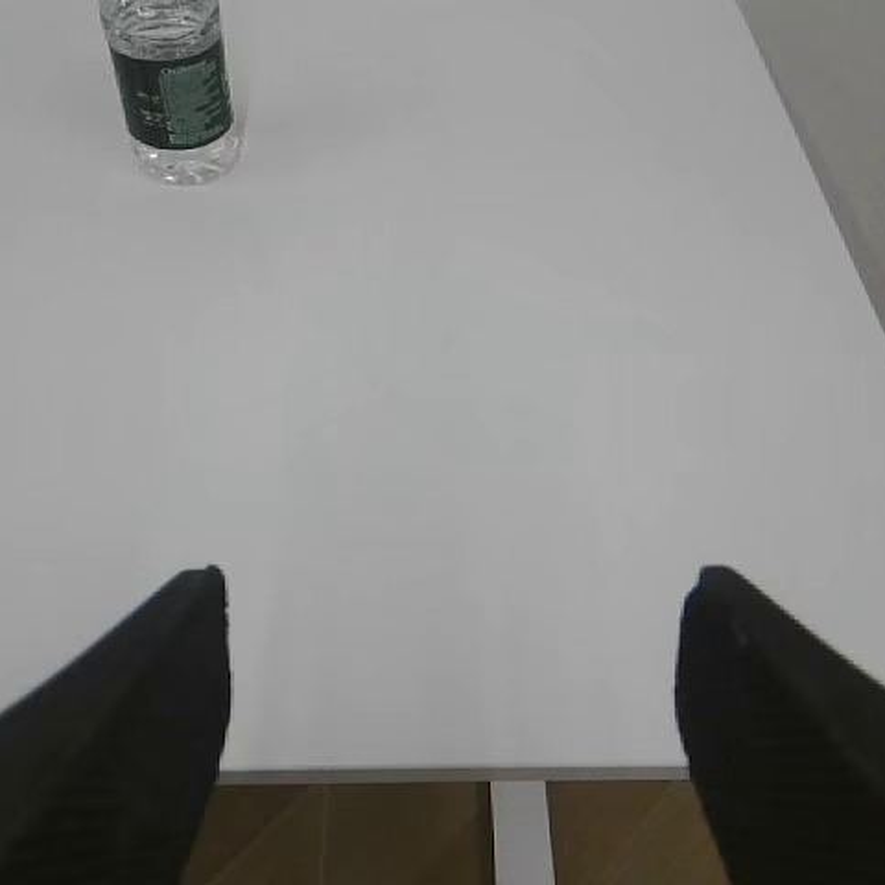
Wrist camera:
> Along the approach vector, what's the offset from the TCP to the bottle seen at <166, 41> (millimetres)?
396mm.
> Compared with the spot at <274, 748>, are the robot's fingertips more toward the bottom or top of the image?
Top.
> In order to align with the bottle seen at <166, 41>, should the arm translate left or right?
Left.
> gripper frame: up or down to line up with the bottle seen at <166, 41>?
Up.
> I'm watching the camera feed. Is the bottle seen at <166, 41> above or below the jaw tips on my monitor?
Above.
